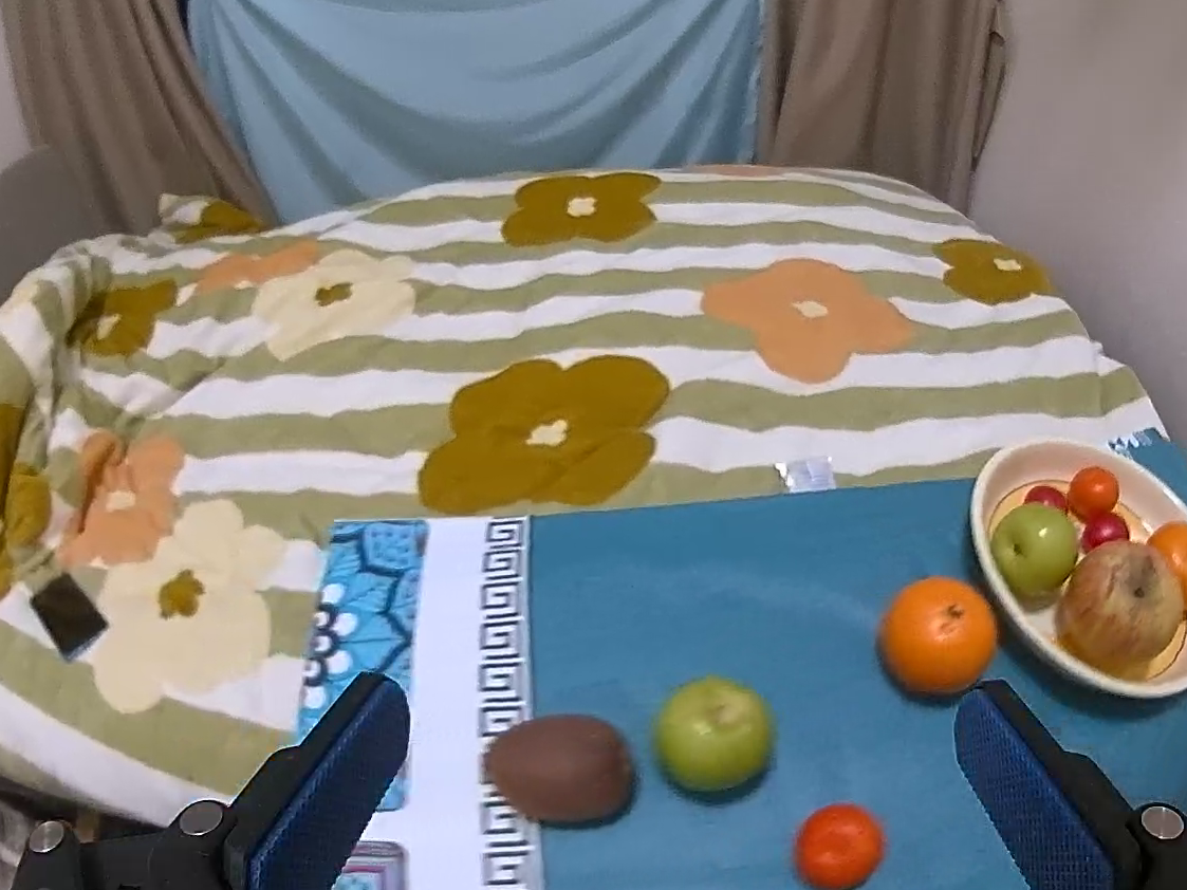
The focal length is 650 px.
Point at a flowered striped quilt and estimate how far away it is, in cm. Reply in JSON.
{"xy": [163, 422], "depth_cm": 69.3}
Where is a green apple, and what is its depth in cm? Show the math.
Location: (716, 723)
Endpoints: (654, 734), (772, 734)
Apparent size = 772 - 654 = 118 px
True size ≈ 4.9 cm
Depth = focal length · true size / apparent size = 650 · 4.9 / 118 = 27.0 cm
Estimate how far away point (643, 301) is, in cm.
85.6
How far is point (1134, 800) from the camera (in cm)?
26.3
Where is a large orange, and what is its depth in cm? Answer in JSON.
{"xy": [939, 628], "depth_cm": 29.0}
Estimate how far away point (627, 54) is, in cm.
121.2
